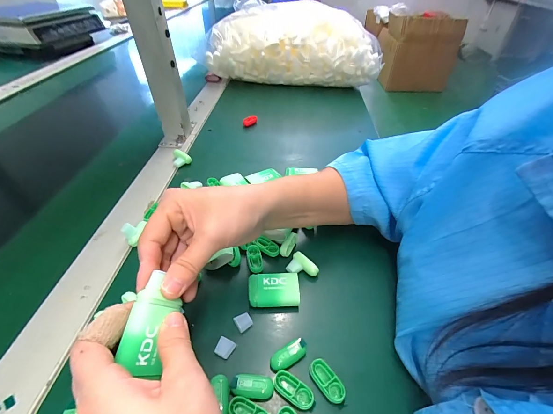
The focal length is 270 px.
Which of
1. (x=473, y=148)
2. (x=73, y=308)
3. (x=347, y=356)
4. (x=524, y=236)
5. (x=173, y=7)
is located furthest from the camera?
(x=173, y=7)

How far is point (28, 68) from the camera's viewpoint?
0.83 metres

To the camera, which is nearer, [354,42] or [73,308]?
[73,308]

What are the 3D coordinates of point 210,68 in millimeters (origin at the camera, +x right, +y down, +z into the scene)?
(-158, -334, 658)

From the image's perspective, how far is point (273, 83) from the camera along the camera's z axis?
2.282 feet

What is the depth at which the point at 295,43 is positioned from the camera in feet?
2.01

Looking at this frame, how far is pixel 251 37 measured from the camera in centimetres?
61.6

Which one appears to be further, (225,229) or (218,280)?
(218,280)

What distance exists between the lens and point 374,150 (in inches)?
12.34

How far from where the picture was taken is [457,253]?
0.21m

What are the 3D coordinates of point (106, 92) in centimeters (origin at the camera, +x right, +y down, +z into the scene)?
(-63.2, -42.8, 103.9)

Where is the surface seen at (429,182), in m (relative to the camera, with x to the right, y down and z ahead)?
(0.147, -0.023, 0.253)

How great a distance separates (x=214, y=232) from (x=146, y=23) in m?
0.33

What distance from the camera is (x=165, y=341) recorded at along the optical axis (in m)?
0.17

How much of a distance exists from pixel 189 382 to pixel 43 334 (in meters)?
0.18

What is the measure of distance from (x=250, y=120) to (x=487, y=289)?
0.46 metres

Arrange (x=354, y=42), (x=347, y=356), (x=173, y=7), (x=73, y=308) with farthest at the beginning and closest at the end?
(x=173, y=7) → (x=354, y=42) → (x=73, y=308) → (x=347, y=356)

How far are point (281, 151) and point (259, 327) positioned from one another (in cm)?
32.3

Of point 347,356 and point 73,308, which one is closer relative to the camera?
point 347,356

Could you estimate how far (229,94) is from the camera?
656 mm

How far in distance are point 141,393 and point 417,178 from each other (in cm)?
27.8

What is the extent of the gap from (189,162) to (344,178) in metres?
0.26

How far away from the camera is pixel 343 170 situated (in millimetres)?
293
